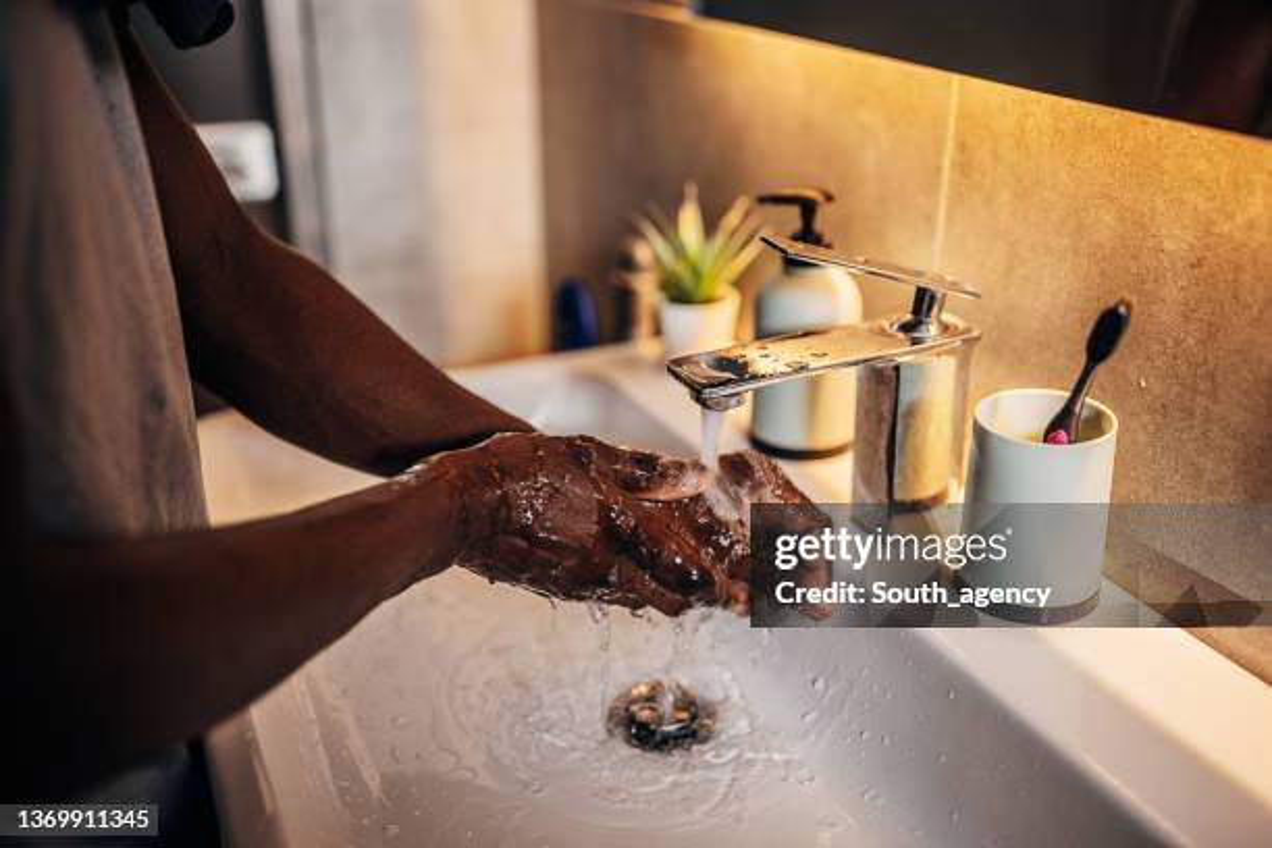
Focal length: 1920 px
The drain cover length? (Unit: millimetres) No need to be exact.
60

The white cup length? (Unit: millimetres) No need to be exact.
123

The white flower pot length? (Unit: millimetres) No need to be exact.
53

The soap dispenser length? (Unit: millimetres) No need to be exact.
170

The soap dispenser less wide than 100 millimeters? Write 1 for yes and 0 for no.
1

